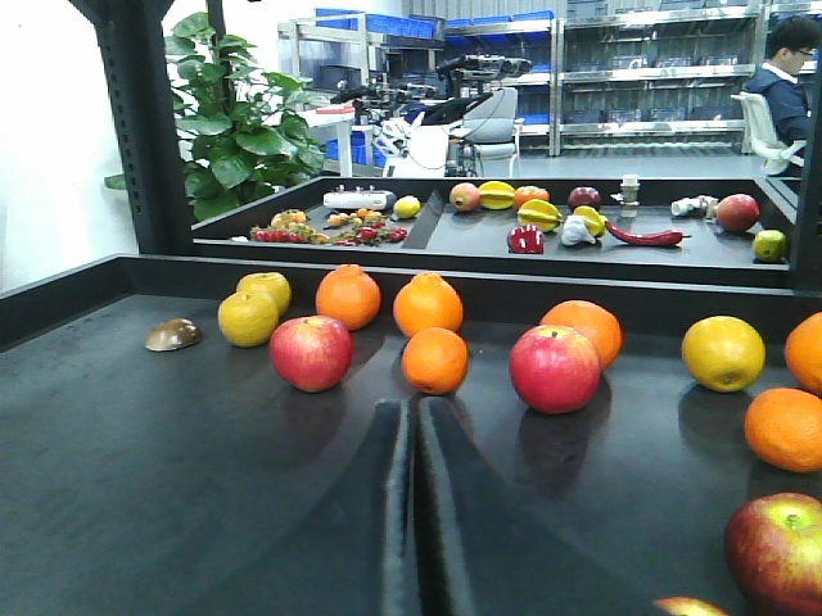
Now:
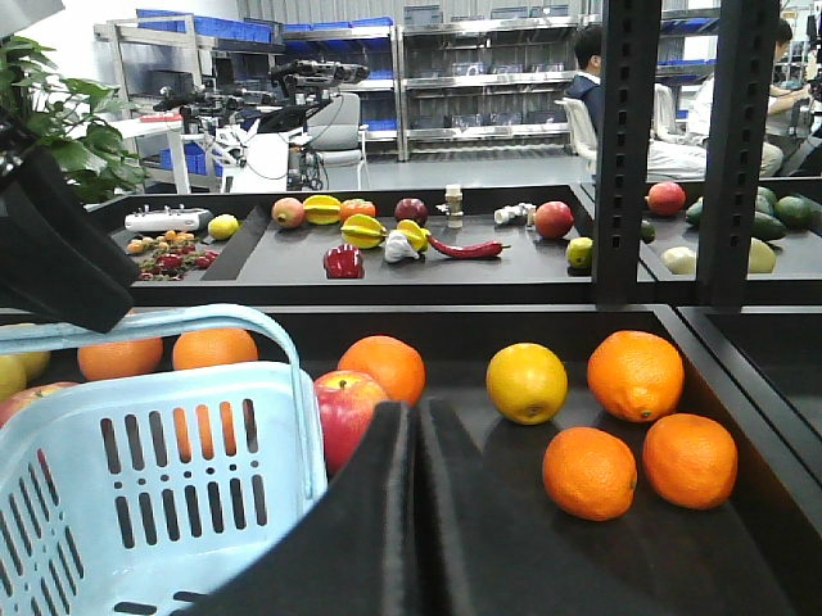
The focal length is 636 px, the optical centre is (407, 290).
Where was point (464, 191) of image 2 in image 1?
[641, 182]
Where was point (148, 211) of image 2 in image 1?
[343, 190]
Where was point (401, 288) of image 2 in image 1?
[586, 264]
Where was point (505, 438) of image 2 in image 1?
[700, 401]
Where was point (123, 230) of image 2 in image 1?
[320, 206]
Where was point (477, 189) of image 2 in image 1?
[654, 180]
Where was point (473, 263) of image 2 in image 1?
[651, 250]
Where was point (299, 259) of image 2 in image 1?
[479, 238]
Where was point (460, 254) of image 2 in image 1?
[637, 241]
